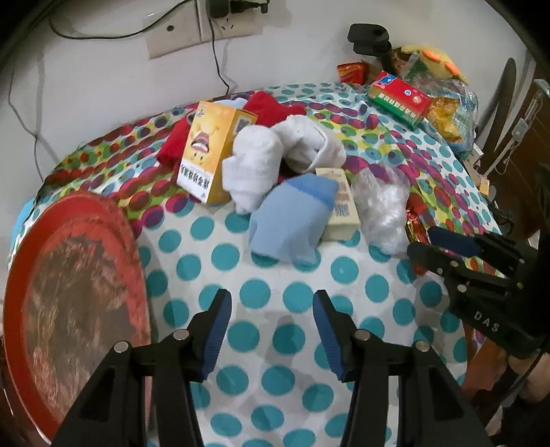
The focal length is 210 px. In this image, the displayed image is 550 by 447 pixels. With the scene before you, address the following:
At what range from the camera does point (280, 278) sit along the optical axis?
16.9 cm

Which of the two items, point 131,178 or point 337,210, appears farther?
point 131,178

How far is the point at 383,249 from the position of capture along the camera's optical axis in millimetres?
171

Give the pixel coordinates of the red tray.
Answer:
[72, 303]

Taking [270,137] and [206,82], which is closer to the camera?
[270,137]

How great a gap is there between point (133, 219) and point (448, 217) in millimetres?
376

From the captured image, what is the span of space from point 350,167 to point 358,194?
0.06 metres

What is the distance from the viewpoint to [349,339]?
0.07 m

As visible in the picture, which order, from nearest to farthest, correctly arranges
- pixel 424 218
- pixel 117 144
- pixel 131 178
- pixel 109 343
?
1. pixel 109 343
2. pixel 424 218
3. pixel 131 178
4. pixel 117 144

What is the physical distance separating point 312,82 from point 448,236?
15.34 inches

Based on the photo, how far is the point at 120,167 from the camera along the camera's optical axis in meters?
0.24

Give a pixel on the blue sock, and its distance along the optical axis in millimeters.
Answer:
(292, 213), 150 millimeters

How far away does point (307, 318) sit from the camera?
153mm

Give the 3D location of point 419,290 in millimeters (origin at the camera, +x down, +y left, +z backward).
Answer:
(50, -139, -157)

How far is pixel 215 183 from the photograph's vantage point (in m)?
0.17

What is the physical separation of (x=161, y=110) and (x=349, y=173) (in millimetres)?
325

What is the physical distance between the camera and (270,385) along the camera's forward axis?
12.9 centimetres

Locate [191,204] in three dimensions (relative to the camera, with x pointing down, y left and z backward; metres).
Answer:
(-0.033, 0.081, -0.203)

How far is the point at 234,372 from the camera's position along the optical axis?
0.439 feet
